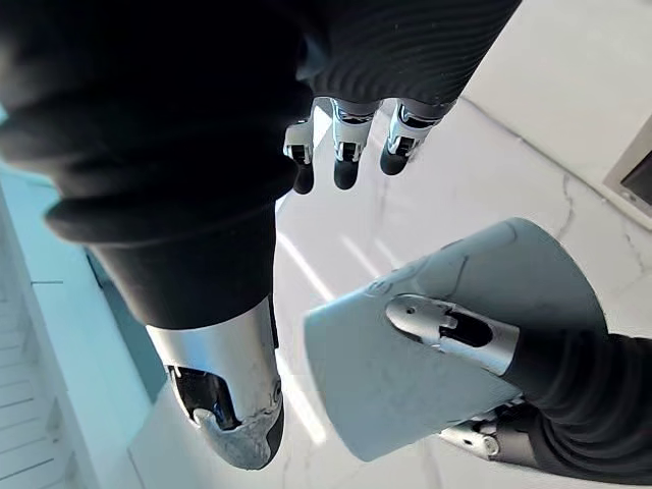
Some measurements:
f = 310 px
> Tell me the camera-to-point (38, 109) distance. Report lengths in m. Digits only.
0.045
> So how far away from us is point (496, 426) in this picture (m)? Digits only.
0.177
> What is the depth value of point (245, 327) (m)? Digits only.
0.071
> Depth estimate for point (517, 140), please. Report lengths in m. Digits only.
0.730
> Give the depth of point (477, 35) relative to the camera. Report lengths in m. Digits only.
0.081
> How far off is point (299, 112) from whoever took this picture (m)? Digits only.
0.066
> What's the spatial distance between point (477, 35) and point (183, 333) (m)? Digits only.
0.106
